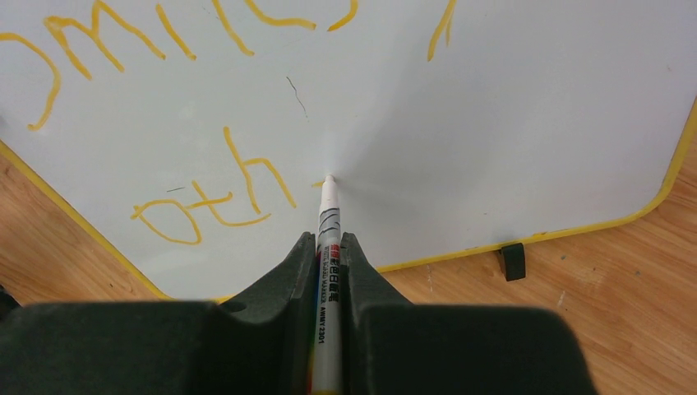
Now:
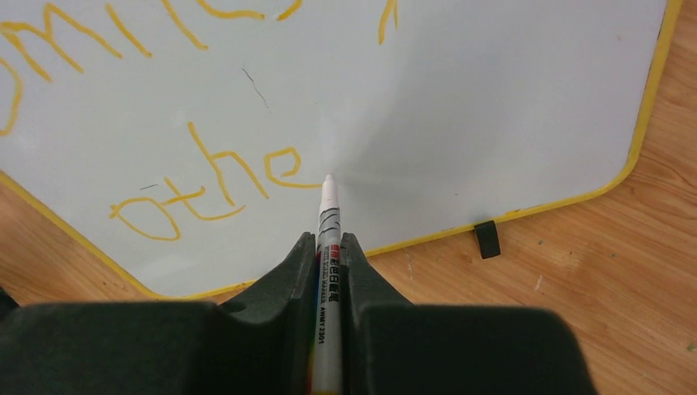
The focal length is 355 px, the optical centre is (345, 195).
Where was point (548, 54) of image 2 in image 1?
[592, 72]
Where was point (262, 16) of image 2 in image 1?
[313, 22]
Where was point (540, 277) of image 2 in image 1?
[563, 293]
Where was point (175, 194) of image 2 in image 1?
[201, 198]
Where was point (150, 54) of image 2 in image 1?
[194, 55]
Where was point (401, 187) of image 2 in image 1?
[432, 198]
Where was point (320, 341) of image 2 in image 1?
on the gripper
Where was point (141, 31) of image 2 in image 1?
[188, 32]
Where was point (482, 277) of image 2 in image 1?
[504, 292]
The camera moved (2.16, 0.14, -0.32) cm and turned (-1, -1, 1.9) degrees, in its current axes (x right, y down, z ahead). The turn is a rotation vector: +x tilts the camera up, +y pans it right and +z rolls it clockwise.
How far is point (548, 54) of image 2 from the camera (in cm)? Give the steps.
Match in image 1: (592, 72)
Lens distortion: small
Corrected for the turn = (592, 72) rotated by (1, 1, -1.9) degrees = (599, 55)
Shift in x = 599 - 548 = 51 px
Pixels from centre = 599 - 345 = 254 px
Depth = (focal length * move right - pixels from centre * move ahead) / shift = (355 * 2.16 - 254 * (-0.32)) / 51 = (766.8 - (-81.28)) / 51 = 848.08 / 51 = 16.6 cm
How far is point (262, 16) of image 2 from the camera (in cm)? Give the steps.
Match in image 1: (313, 22)
Lens distortion: small
Corrected for the turn = (313, 22) rotated by (1, 1, -1.9) degrees = (313, 16)
Shift in x = 313 - 262 = 51 px
Pixels from centre = 313 - 345 = -32 px
Depth = (focal length * move right - pixels from centre * move ahead) / shift = (355 * 2.16 - (-32) * (-0.32)) / 51 = (766.8 - 10.24) / 51 = 756.56 / 51 = 14.8 cm
